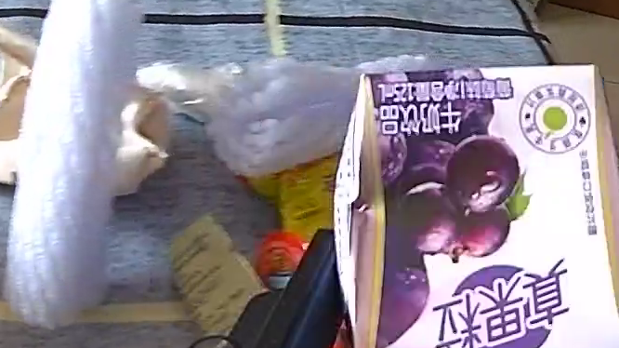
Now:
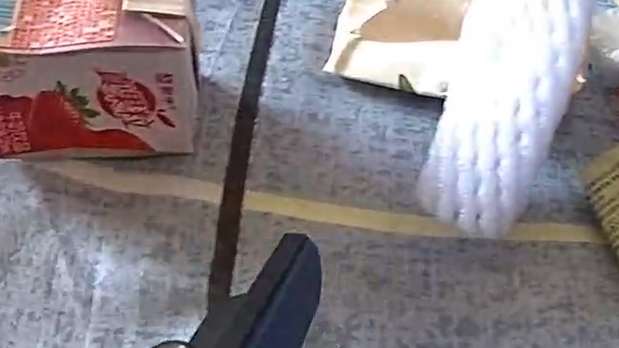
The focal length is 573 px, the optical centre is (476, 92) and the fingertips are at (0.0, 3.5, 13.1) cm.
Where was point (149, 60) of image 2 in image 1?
out of view
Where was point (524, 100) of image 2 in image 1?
[51, 196]
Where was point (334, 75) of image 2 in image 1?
out of view
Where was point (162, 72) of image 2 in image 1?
out of view
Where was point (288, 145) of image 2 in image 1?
out of view
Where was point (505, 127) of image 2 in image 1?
[42, 223]
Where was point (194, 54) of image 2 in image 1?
out of view
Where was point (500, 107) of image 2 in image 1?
[37, 207]
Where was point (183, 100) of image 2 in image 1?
out of view
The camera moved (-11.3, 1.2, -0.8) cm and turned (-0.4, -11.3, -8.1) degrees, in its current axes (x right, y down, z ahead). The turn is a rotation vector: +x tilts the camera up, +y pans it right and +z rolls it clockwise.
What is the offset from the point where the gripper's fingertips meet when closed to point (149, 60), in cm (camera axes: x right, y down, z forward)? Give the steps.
Match in image 1: out of view, so can't triangulate
Depth by eye ≈ 13.0 cm
Right of the camera ≈ -8.4 cm
Down from the camera ≈ -0.8 cm
Offset = (right, down, depth) - fingertips = (-8.4, -0.8, 13.0) - (0.0, 3.5, 13.1) = (-8.4, -4.3, -0.1) cm
If I closed now, would that point be between the fingertips? no
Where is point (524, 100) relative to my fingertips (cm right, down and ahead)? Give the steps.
Match in image 1: (51, 196)
Lens distortion: too large to triangulate
Depth by eye ≈ 16.2 cm
Right of the camera = (x - centre x) × depth / focal length = (524 - 476) × 16.2 / 573 = 1.4 cm
Down from the camera = (y - centre y) × depth / focal length = (100 - 92) × 16.2 / 573 = 0.2 cm
Offset = (right, down, depth) - fingertips = (1.4, 0.2, 16.2) - (0.0, 3.5, 13.1) = (1.4, -3.3, 3.1) cm
If I closed now, would that point be between the fingertips? no
